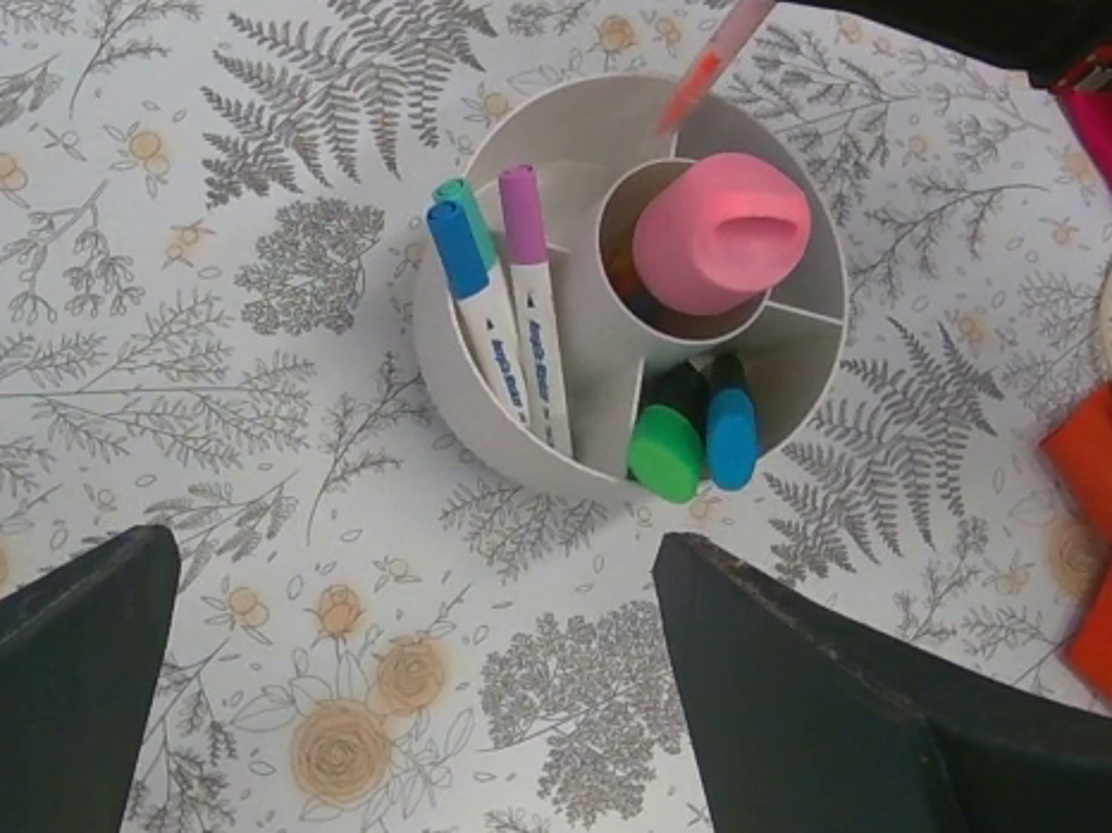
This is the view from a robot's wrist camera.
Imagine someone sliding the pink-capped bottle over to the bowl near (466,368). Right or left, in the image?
left
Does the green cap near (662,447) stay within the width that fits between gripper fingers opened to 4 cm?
yes
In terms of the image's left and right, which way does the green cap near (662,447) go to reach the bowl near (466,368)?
left
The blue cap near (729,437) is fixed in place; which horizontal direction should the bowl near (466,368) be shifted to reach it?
right
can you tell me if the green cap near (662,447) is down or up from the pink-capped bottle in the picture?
down
